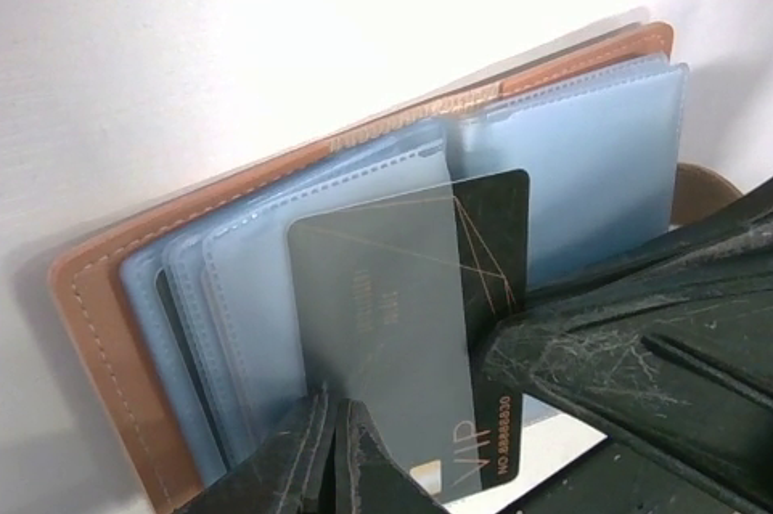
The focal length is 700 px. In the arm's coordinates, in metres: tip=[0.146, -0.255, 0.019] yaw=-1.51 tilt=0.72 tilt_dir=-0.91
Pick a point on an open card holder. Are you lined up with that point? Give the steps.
Open card holder: at (94, 317)
Where the gripper would land if lowered straight down: (302, 380)
Offset right in the picture ≈ -0.042 m
Offset up in the picture ≈ 0.031 m
Picture right, in the arm's axes = (cos(yaw), sin(yaw)) = (cos(-1.51), sin(-1.51)) = (0.061, -0.998)
Picture up, in the arm's axes = (-sin(yaw), cos(yaw)) = (0.998, 0.061)
Move = offset right × picture right + offset up × picture up = -0.042 × (0.061, -0.998) + 0.031 × (0.998, 0.061) = (0.028, 0.044) m
Target = tip + move = (0.146, -0.255) + (0.028, 0.044) = (0.174, -0.211) m
Length of the move = √(0.028² + 0.044²) = 0.052 m
Lined up (within 0.02 m)? 0.052 ≥ 0.02, so no
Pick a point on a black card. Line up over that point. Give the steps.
Black card: at (497, 262)
Where the gripper would land if lowered straight down: (302, 380)
Offset right in the picture ≈ 0.040 m
Offset up in the picture ≈ 0.026 m
Picture right, in the arm's axes = (cos(yaw), sin(yaw)) = (cos(-1.51), sin(-1.51)) = (0.061, -0.998)
Picture up, in the arm's axes = (-sin(yaw), cos(yaw)) = (0.998, 0.061)
Move = offset right × picture right + offset up × picture up = 0.040 × (0.061, -0.998) + 0.026 × (0.998, 0.061) = (0.028, -0.038) m
Target = tip + move = (0.146, -0.255) + (0.028, -0.038) = (0.174, -0.293) m
Length of the move = √(0.028² + (-0.038)²) = 0.047 m
Already lined up (within 0.02 m)? 0.047 ≥ 0.02, so no
